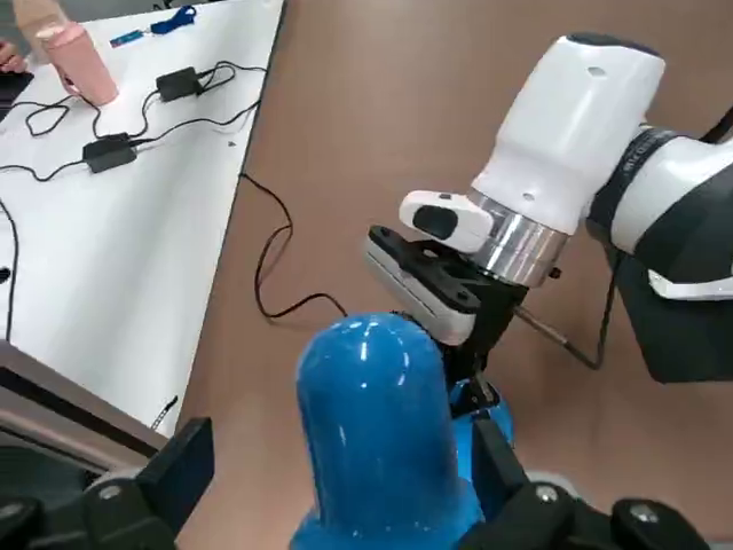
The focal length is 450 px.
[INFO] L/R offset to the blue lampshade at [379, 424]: 0.012 metres right
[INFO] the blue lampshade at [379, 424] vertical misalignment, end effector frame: 0.006 metres up
